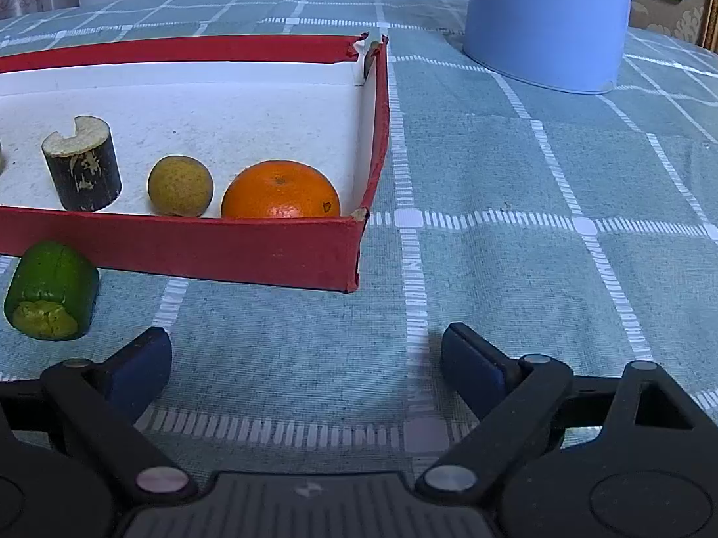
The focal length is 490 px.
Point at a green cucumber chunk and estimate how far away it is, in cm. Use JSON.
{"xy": [52, 291], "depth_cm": 14.9}
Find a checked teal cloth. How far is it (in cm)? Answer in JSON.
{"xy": [575, 240], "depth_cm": 20.0}
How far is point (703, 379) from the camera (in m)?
0.13
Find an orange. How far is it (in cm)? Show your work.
Position in the image: (280, 191)
Endpoints: (227, 190), (334, 188)
Span in the image = √((334 - 227)² + (190 - 188)²) = 107 px
True span ≈ 4.1 cm
Distance from the camera = focal length · true span / span in the image = 490 · 4.1 / 107 = 18.8 cm
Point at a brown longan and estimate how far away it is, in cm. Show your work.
Position in the image: (180, 186)
Endpoints: (147, 184), (213, 188)
Span in the image = √((213 - 147)² + (188 - 184)²) = 66 px
True span ≈ 2.9 cm
Distance from the camera = focal length · true span / span in the image = 490 · 2.9 / 66 = 21.5 cm
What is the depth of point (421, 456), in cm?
12.8
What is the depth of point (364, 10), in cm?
51.4
